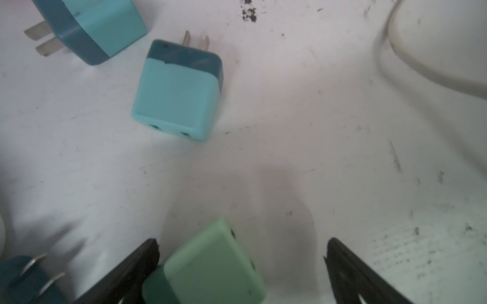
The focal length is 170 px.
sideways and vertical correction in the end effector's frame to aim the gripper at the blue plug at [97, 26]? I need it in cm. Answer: 8.3 left, 10.2 up
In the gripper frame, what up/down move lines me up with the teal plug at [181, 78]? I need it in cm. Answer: 7.8 up
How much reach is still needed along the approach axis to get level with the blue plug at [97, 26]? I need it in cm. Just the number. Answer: 5.8
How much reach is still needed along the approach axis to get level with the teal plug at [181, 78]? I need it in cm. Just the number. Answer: 3.6
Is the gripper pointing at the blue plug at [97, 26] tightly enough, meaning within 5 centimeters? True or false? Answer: False.
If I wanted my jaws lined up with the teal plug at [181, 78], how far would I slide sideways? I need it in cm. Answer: 3.1 left
